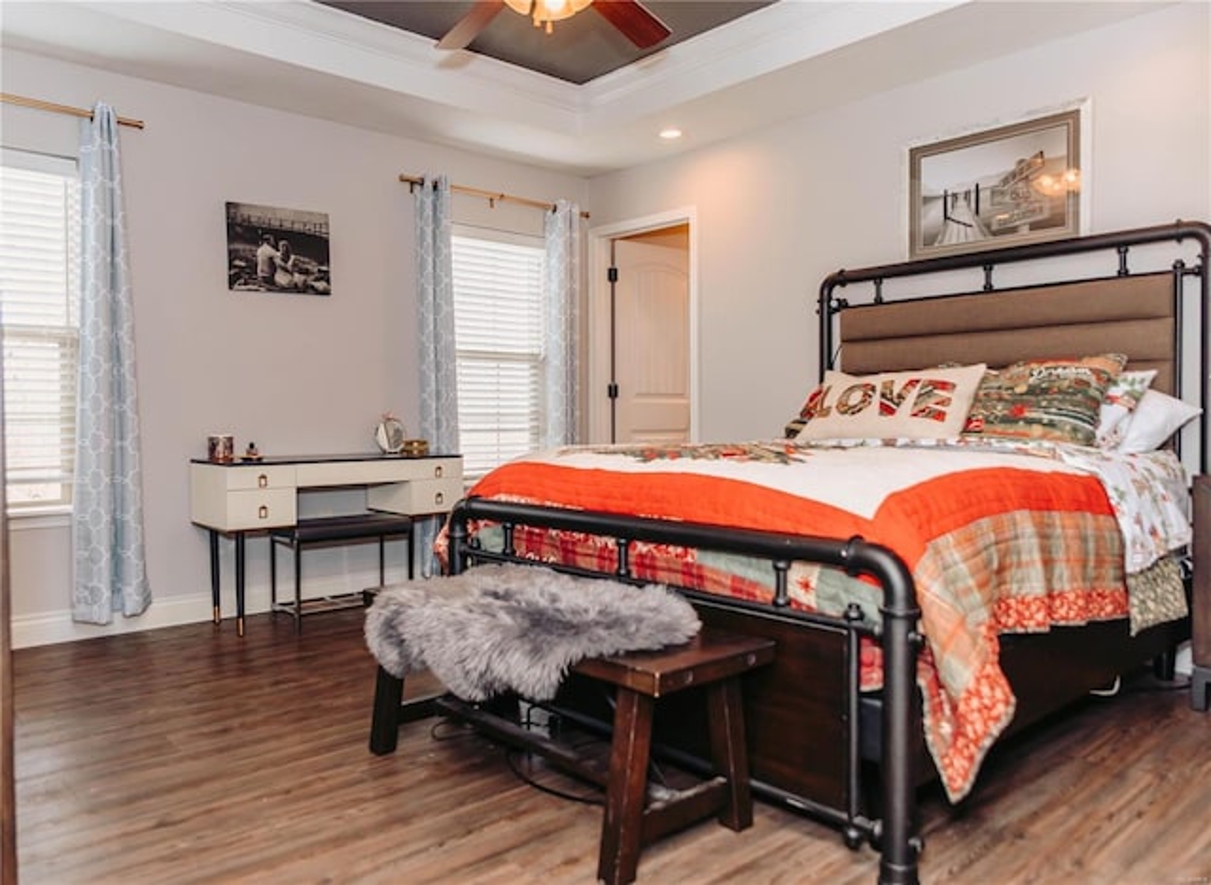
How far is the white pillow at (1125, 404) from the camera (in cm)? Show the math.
Opposite edges: (1143, 370), (1099, 447)
Actual size: about 31.7 cm
Size in pixels = sqrt((1143 - 1099)^2 + (447 - 370)^2) = 89 px
Focal length: about 930 px
Distance = focal length * actual size / size in pixels = 930 * 31.7 / 89 = 331.2 cm
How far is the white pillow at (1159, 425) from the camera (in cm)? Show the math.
Opposite edges: (1168, 394), (1132, 453)
Actual size: about 24.7 cm
Size in pixels = sqrt((1168 - 1132)^2 + (453 - 394)^2) = 69 px
Distance = focal length * actual size / size in pixels = 930 * 24.7 / 69 = 332.9 cm
